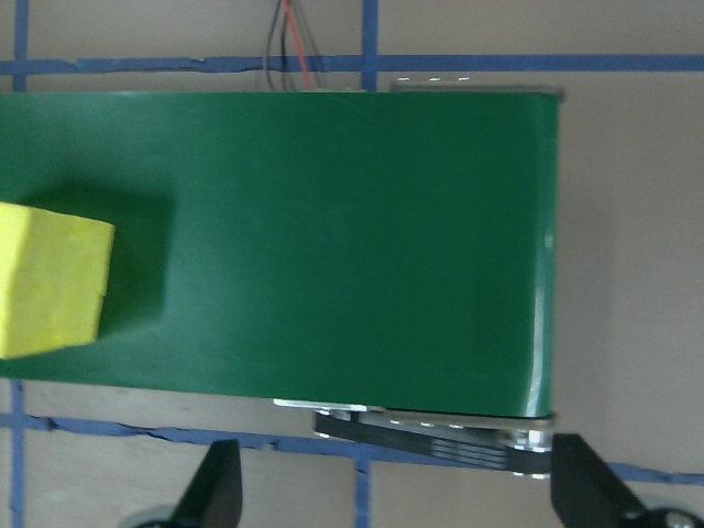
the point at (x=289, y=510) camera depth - 12.9 inches
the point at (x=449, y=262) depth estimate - 9.4 inches
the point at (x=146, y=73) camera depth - 13.0 inches
